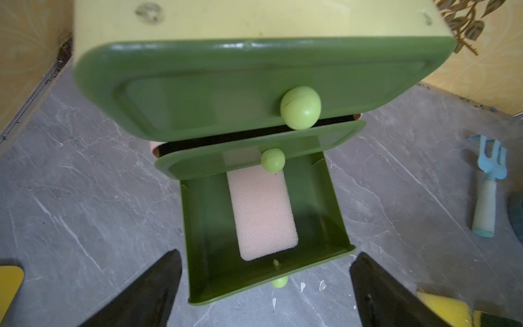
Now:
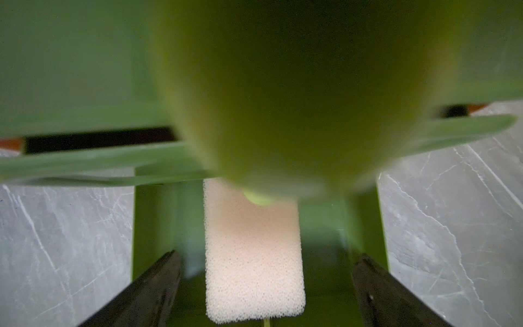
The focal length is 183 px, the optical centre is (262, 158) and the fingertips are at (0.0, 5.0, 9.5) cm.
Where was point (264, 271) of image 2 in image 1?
[271, 224]
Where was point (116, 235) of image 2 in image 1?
[152, 234]
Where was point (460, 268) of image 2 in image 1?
[384, 216]
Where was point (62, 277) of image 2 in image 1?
[108, 275]
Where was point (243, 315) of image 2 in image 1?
[263, 253]
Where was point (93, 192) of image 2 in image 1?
[127, 204]
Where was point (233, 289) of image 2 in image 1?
[255, 238]
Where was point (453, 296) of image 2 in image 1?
[383, 234]
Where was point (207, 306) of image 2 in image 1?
[241, 251]
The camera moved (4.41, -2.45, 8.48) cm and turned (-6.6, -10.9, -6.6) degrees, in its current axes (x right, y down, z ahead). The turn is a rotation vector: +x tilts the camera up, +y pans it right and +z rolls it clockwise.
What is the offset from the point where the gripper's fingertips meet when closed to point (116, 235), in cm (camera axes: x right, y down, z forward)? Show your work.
In image 1: (152, 234)
Lens distortion: small
With the camera's turn undone = (152, 234) rotated by (6.6, 10.9, 6.6) degrees = (192, 195)
Parallax in x = 192 - 116 = 76 px
Pixels from centre = 192 - 262 = -70 px
Depth = (focal length * move right - pixels from centre * move ahead) / parallax = (183 * 4.41 - (-70) * 8.48) / 76 = (807.03 - (-593.6)) / 76 = 1400.63 / 76 = 18.4 cm
Right of the camera ~ -14.7 cm
Down from the camera ~ 7.2 cm
From the fingertips = (right, down, depth) - fingertips = (-14.7, 7.2, 18.4) - (0.0, 5.0, 9.5) = (-14.7, 2.2, 8.9) cm
If I closed now, would that point be between the fingertips? no
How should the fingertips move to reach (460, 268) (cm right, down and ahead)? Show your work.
In image 1: (384, 216)
Lens distortion: small
With the camera's turn undone = (384, 216) rotated by (6.6, 10.9, 6.6) degrees = (428, 218)
Parallax in y = 218 - 268 = -50 px
Pixels from centre = 218 - 158 = 60 px
Depth = (focal length * move down - pixels from centre * move ahead) / parallax = (183 * (-2.45) - 60 * 8.48) / (-50) = (-448.35 - 508.8) / (-50) = -957.15 / (-50) = 19.1 cm
Right of the camera ~ 20.7 cm
Down from the camera ~ 10.8 cm
From the fingertips = (right, down, depth) - fingertips = (20.7, 10.8, 19.1) - (0.0, 5.0, 9.5) = (20.7, 5.8, 9.6) cm
If I closed now, would that point be between the fingertips? no
